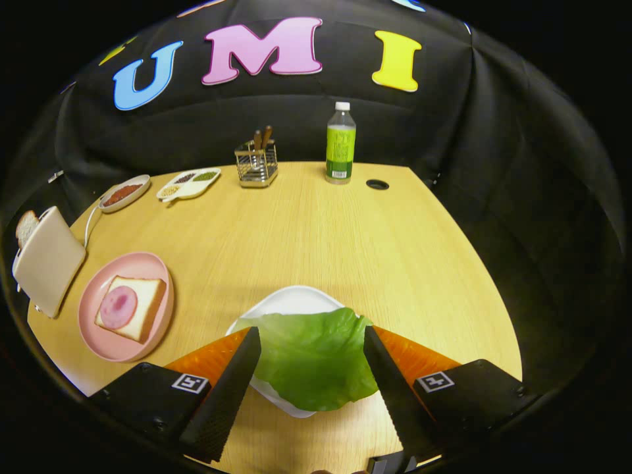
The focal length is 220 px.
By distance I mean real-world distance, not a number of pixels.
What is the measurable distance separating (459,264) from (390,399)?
29.3 cm

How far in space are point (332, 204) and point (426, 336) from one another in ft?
1.034

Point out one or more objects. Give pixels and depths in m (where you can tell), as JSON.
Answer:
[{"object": "green lettuce leaf", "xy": [314, 359]}, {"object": "green-labelled bottle", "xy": [340, 144], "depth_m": 0.422}, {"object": "wire utensil holder", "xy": [256, 164]}, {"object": "white tray", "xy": [290, 299], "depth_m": 0.238}, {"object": "pink plate", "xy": [153, 263], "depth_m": 0.263}, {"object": "divided dish", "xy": [189, 184], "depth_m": 0.488}]

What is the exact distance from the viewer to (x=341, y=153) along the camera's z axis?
43.8 cm

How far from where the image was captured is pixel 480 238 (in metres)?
0.645

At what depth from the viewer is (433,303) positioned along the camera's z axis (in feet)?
0.782

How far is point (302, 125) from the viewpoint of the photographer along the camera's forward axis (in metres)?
0.590

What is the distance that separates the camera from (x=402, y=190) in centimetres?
47.4

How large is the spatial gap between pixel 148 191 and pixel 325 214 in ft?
1.896

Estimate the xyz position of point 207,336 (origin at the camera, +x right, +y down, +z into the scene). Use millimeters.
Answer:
(-128, 132, 203)

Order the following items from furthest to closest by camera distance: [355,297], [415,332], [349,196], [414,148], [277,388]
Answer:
[414,148], [349,196], [355,297], [415,332], [277,388]

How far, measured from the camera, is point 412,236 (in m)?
0.345

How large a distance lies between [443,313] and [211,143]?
0.787m

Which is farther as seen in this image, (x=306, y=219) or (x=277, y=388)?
(x=306, y=219)

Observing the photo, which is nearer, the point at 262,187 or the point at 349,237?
the point at 349,237

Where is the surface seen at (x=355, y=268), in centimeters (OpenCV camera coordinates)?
(5.4, 5.0, 29.0)

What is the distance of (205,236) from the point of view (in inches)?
13.69

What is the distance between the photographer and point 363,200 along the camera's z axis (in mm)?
434
